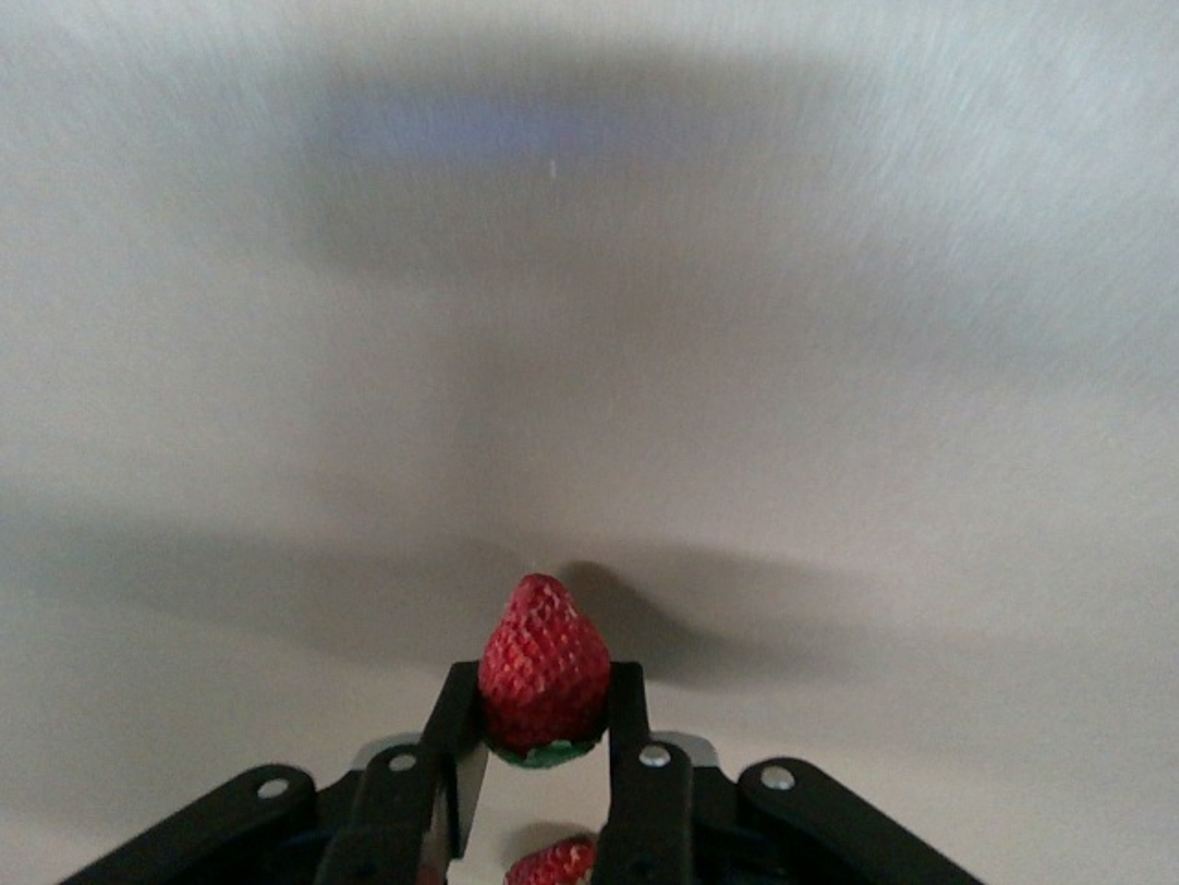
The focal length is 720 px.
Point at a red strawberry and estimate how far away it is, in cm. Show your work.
Location: (546, 659)
Opposite edges: (482, 661), (608, 680)
Size in pixels = sqrt((608 - 482)**2 + (680 - 661)**2) = 127 px
Physical size ~ 2.6 cm
Distance = focal length * physical size / size in pixels = 720 * 2.6 / 127 = 14.7 cm
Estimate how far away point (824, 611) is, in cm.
15.2
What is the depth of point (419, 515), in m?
0.159
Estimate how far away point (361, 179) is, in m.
0.131
